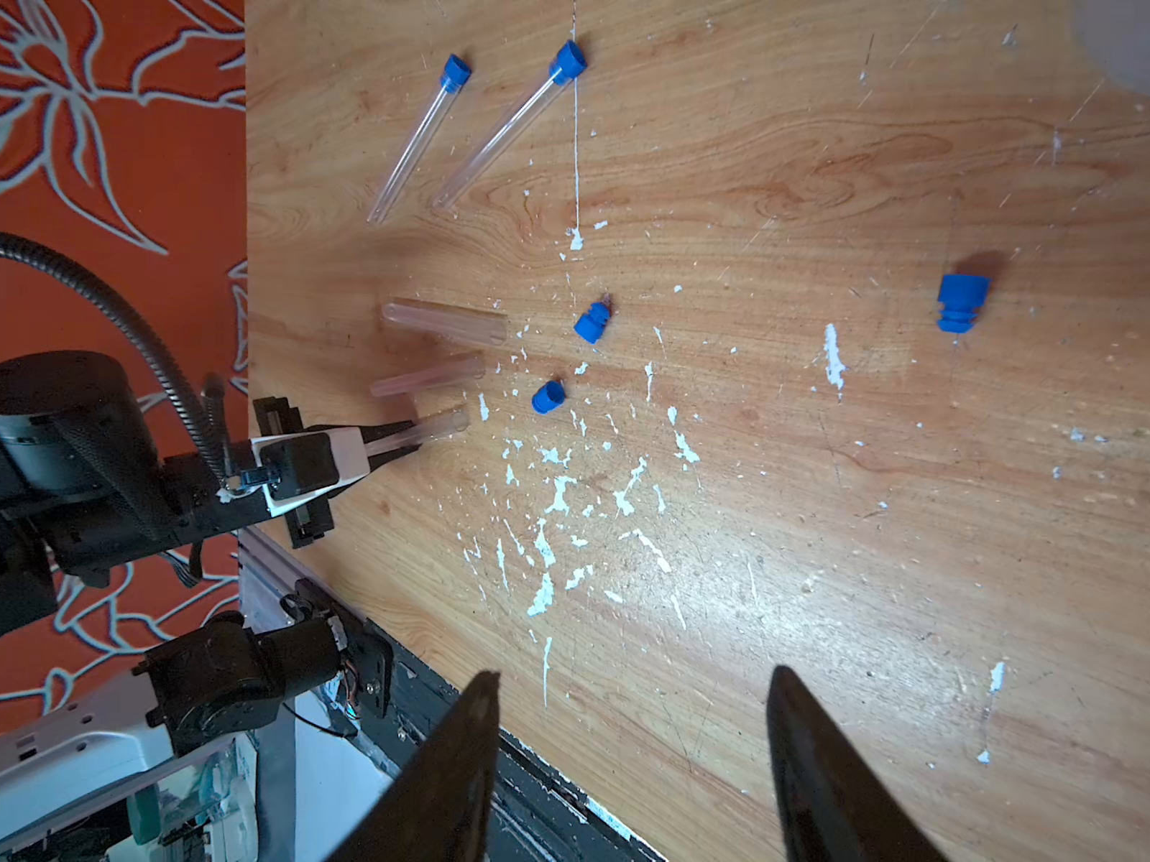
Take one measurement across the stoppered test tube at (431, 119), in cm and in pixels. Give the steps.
True span ~ 15.7 cm
Edge pixels: (379, 223), (462, 60)
Span in pixels = sqrt((462 - 379)**2 + (223 - 60)**2) = 183 px
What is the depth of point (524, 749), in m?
0.37
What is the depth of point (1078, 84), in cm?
17.5
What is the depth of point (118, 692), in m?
0.38
